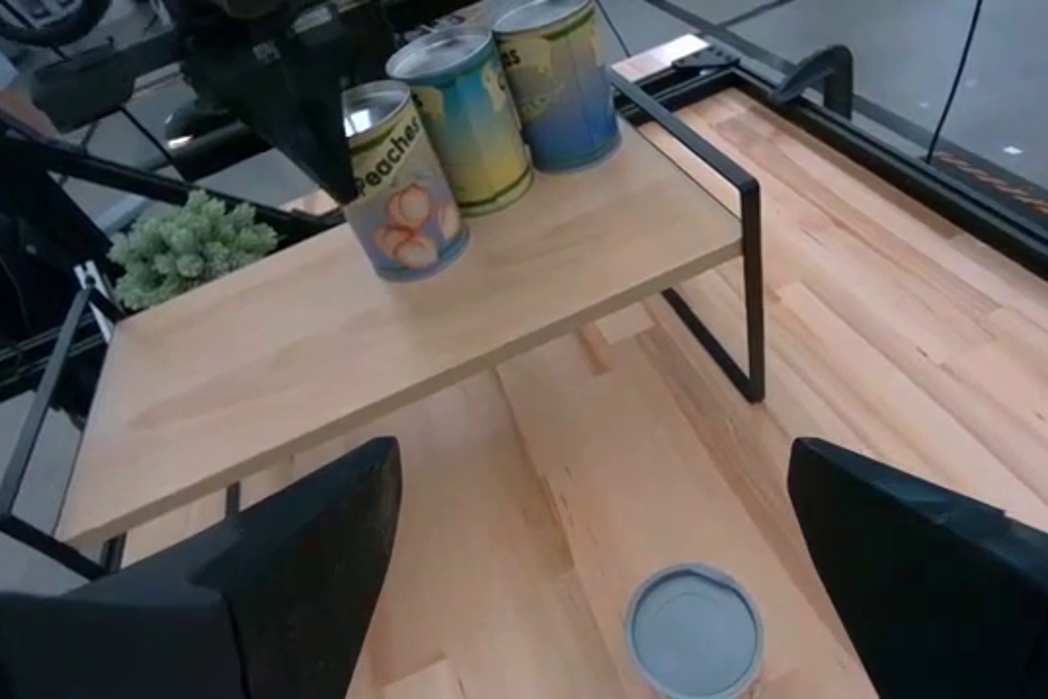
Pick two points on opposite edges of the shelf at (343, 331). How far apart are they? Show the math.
Actual size ≈ 39.8 cm
Edge pixels: (83, 445), (691, 179)
Size in the image = √((691 - 83)² + (445 - 179)²) = 664 px
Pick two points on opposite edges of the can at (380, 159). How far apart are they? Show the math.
Actual size ≈ 11.6 cm
Edge pixels: (352, 88), (427, 277)
Size in the image = √((427 - 352)² + (277 - 88)²) = 203 px
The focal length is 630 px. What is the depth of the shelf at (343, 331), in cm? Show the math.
Distance from the camera = focal length × actual size / size in the image = 630 × 39.8 / 664 = 37.8 cm
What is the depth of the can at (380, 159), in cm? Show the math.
Distance from the camera = focal length × actual size / size in the image = 630 × 11.6 / 203 = 36.0 cm
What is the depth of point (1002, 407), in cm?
39.1
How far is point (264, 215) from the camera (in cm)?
66.7
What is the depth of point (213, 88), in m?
0.270
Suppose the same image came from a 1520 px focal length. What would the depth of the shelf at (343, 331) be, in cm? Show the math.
Distance from the camera = focal length × actual size / size in the image = 1520 × 39.8 / 664 = 91.1 cm
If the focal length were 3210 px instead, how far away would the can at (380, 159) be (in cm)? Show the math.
Distance from the camera = focal length × actual size / size in the image = 3210 × 11.6 / 203 = 183.4 cm
